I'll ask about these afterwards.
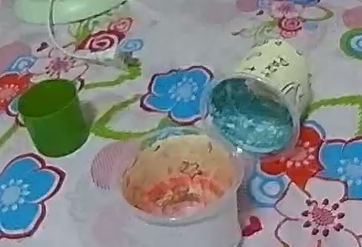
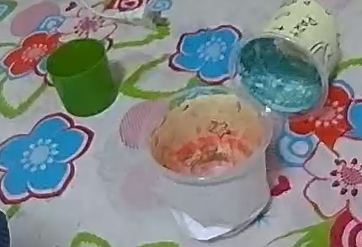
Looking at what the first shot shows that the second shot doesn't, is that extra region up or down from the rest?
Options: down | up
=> up
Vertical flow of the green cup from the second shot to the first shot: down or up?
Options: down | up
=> down
